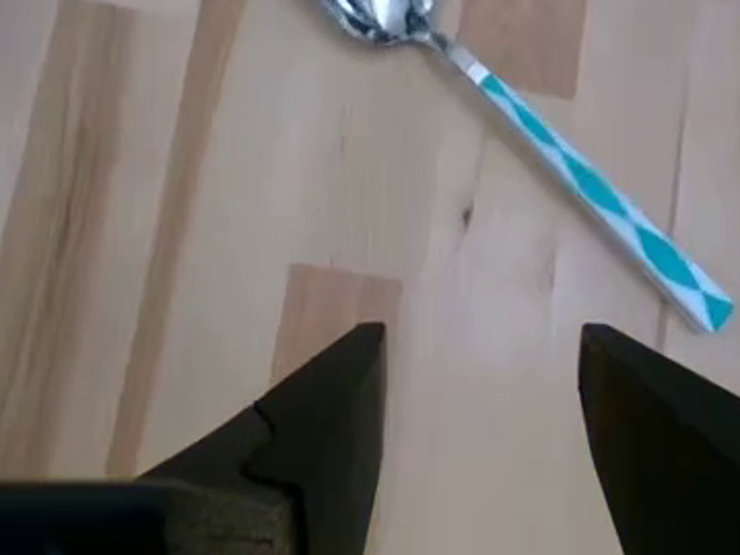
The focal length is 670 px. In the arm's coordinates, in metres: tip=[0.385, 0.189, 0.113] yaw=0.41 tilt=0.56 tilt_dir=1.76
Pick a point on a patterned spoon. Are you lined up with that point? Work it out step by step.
Patterned spoon: at (506, 100)
Going straight down, the gripper lands at: (407, 359)
Gap right in the picture: about 0.032 m
Gap up in the picture: about 0.085 m
Picture right, in the arm's axes = (cos(yaw), sin(yaw)) = (cos(0.41), sin(0.41)) = (0.917, 0.399)
Picture up, in the arm's axes = (-sin(yaw), cos(yaw)) = (-0.399, 0.917)
Move = gap right * picture right + gap up * picture up = 0.032 * (0.917, 0.399) + 0.085 * (-0.399, 0.917) = (-0.005, 0.091) m
Goal = tip + move = (0.385, 0.189) + (-0.005, 0.091) = (0.380, 0.280) m
Length of the move = sqrt((-0.005)^2 + 0.091^2) = 0.091 m
Lined up (within 0.02 m)? 0.091 >= 0.02, so no
